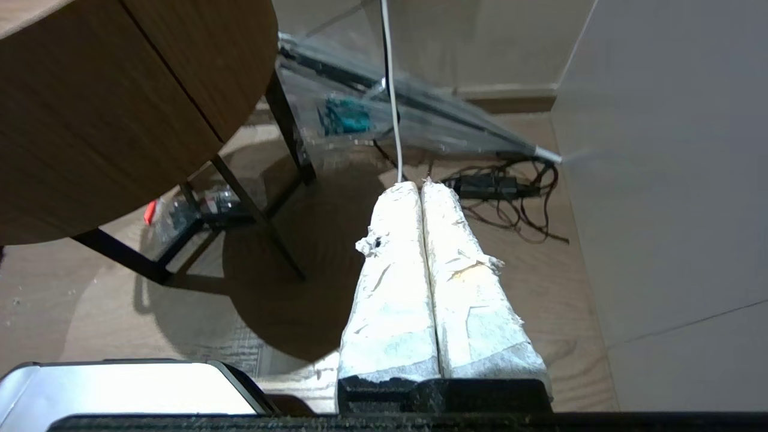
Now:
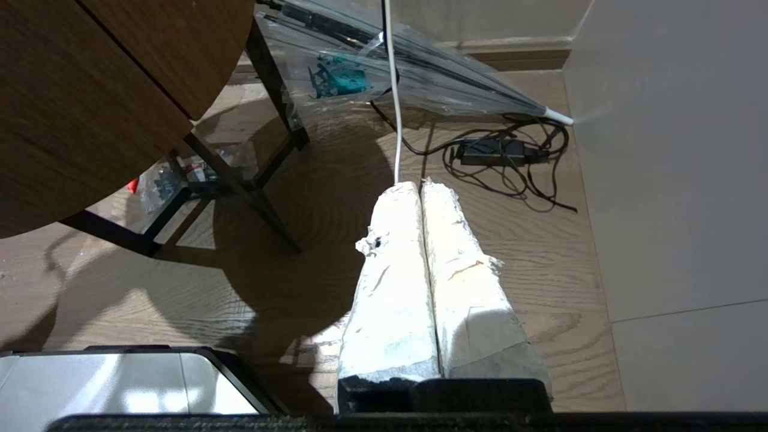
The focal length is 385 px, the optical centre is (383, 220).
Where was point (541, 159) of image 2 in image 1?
[533, 193]
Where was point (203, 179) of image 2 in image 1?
[215, 211]
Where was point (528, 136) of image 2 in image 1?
[520, 173]
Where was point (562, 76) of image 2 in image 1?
[550, 120]
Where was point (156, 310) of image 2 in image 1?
[163, 336]
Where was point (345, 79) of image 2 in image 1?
[350, 119]
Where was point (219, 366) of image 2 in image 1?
[226, 374]
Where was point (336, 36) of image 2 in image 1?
[343, 82]
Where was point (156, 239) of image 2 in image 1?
[168, 267]
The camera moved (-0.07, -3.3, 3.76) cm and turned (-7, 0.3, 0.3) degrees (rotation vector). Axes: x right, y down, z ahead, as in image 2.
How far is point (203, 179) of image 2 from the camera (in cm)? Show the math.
In image 1: (215, 211)
Lens distortion: small
With the camera's turn undone = (215, 211) rotated by (7, -0.3, -0.3) degrees = (211, 164)
Parallax in y = 164 − 179 = -15 px
Pixels from centre = 164 − 220 = -56 px
Depth = (focal length × move down − pixels from centre × move ahead) / parallax = (385 × (-3.3) − (-56) × 3.76) / (-15) = (-1270.5 − (-210.56)) / (-15) = -1059.94 / (-15) = 70.7 cm
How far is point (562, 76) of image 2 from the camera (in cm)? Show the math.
In image 1: (550, 120)
Lens distortion: small
With the camera's turn undone = (550, 120) rotated by (7, -0.3, -0.3) degrees = (554, 67)
Parallax in y = 67 − 76 = -9 px, too small to triangulate
Depth ≈ 75.8 cm
